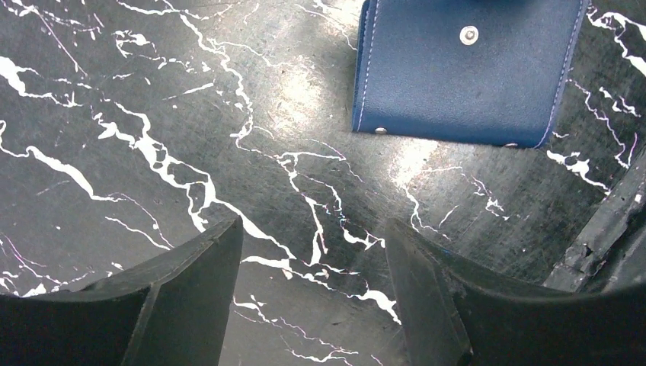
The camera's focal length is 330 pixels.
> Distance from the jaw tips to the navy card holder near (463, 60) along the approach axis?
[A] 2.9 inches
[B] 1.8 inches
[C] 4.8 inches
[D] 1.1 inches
A
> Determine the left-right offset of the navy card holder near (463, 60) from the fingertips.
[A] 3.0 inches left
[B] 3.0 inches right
B
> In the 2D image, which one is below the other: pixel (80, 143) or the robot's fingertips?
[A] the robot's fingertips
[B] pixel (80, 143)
A
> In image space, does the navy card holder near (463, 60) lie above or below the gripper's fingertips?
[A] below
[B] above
B
